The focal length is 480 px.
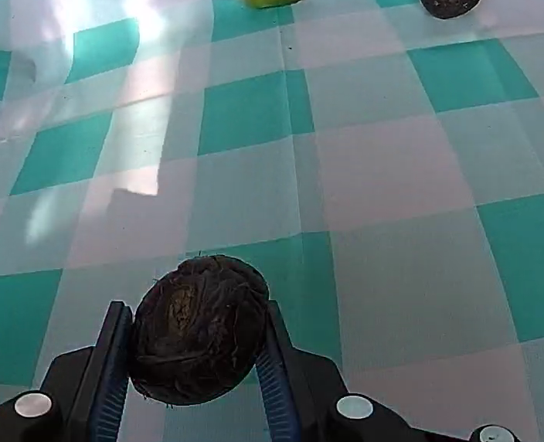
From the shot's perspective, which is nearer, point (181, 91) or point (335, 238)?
point (335, 238)

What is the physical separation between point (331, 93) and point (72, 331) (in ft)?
0.530

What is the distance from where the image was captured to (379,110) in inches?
8.42

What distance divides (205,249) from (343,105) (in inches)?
3.82

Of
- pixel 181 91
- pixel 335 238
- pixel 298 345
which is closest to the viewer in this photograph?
pixel 298 345

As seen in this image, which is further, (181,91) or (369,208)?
(181,91)

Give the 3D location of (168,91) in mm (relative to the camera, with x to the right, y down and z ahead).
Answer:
(-59, -76, 266)

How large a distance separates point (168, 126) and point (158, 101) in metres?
0.029

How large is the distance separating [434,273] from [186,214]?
0.336 ft

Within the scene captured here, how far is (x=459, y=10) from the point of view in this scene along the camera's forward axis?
24.3cm

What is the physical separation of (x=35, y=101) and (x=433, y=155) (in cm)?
27.0

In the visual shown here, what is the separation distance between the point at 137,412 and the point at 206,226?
7.9cm

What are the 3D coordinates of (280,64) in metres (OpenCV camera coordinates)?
(0.007, -0.087, 0.257)

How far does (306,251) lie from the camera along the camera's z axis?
172mm

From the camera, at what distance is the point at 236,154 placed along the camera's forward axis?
0.215 meters

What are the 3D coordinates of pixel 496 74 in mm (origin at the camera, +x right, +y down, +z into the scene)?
(115, -71, 213)

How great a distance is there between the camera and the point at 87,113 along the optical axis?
272mm

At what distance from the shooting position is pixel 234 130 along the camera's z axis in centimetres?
22.7

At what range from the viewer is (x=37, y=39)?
33.0 centimetres

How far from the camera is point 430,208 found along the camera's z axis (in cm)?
17.2

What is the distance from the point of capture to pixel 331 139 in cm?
20.8

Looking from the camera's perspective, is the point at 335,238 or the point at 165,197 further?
the point at 165,197

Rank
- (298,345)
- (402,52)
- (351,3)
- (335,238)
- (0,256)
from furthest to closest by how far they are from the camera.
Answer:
(351,3)
(402,52)
(0,256)
(335,238)
(298,345)
